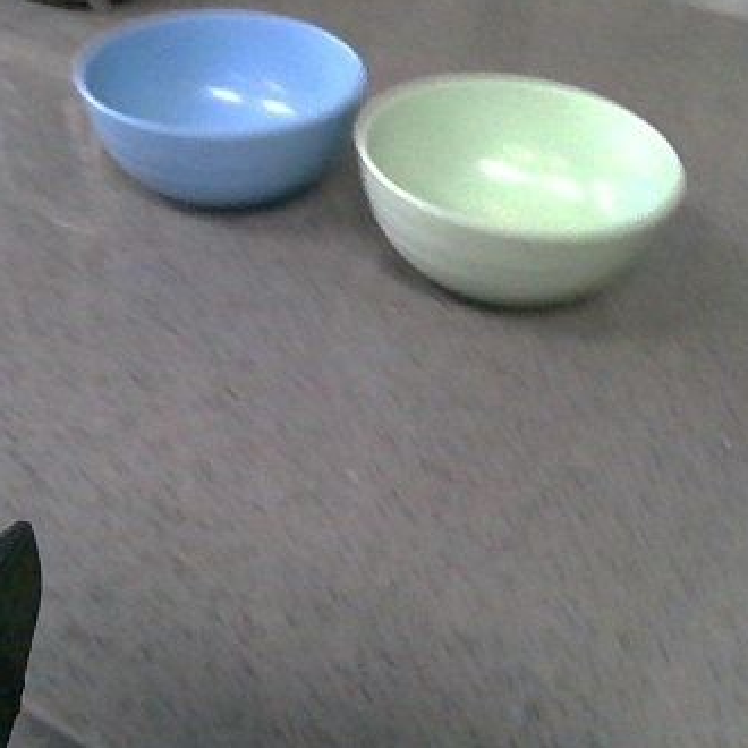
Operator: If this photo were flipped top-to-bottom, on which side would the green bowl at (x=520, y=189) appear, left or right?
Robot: right
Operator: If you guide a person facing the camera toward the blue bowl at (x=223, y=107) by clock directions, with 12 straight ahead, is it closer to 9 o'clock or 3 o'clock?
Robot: 3 o'clock
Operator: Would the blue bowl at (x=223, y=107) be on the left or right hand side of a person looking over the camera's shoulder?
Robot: left
